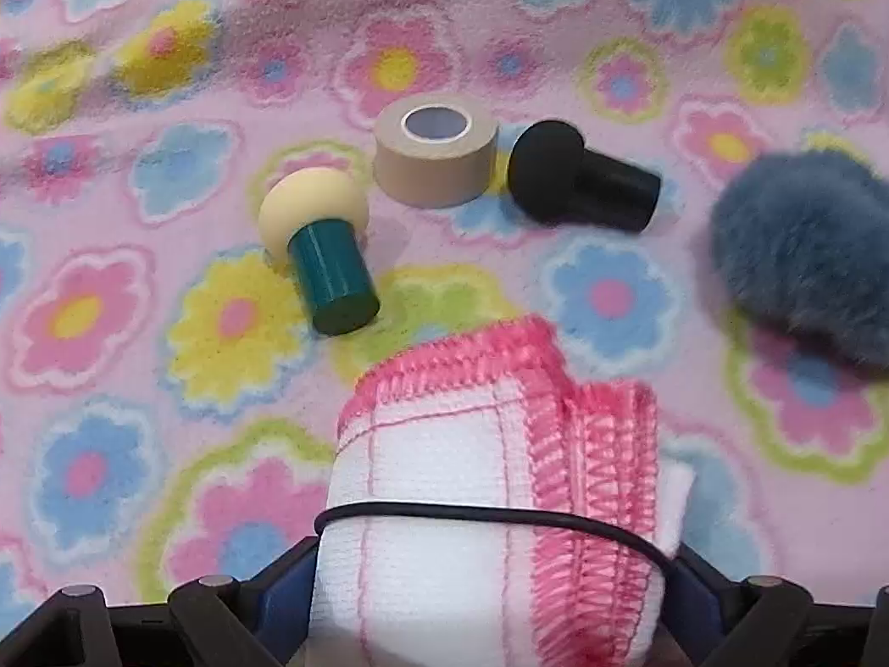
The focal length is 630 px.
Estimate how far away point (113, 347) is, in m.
0.188
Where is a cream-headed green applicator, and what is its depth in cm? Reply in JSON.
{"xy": [320, 247], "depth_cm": 19.1}
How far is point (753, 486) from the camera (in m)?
0.174
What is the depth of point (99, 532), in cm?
15.4
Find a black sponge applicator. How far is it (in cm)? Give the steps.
Location: (579, 175)
Opposite edges: (511, 149), (646, 227)
Span in pixels = √((646 − 511)² + (227 − 149)²) = 156 px
Physical span ≈ 5.8 cm
Distance from the camera = focal length × physical span ÷ span in pixels = 630 × 5.8 ÷ 156 = 23.4 cm
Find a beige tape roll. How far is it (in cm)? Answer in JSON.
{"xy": [435, 154], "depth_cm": 21.9}
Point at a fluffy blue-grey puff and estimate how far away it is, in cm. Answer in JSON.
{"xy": [833, 260], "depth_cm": 16.4}
